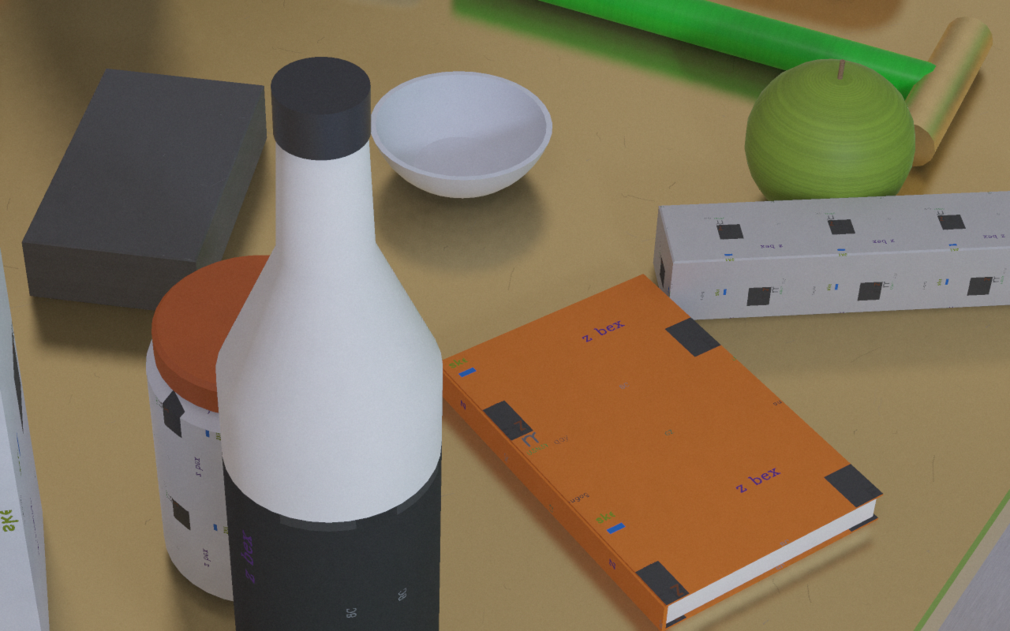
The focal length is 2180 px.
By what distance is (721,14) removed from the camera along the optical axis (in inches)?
46.76

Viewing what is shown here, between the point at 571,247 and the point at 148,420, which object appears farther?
the point at 571,247

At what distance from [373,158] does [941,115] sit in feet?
0.97

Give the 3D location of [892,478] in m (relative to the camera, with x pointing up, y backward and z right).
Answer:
(-0.072, -0.960, 0.171)

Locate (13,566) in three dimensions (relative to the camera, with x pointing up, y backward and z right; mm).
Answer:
(-92, -795, -179)

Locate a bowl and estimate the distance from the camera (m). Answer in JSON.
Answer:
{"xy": [461, 132], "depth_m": 1.132}

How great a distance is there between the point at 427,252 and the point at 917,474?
0.26 metres

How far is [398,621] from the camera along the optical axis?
0.77 metres

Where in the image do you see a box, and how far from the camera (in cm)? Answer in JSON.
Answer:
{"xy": [145, 188], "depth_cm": 104.2}

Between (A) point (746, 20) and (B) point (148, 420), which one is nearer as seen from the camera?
(B) point (148, 420)

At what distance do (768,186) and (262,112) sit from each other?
0.26 meters

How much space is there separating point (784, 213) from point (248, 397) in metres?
0.40

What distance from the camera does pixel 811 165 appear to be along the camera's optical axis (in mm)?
1044

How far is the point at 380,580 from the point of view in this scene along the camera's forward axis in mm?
752

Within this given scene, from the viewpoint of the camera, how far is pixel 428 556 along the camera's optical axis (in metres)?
0.77

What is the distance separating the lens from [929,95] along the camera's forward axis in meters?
1.13

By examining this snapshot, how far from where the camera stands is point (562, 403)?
0.97 m

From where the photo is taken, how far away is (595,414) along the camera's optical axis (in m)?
0.96

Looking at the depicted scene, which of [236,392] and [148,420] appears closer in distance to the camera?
[236,392]
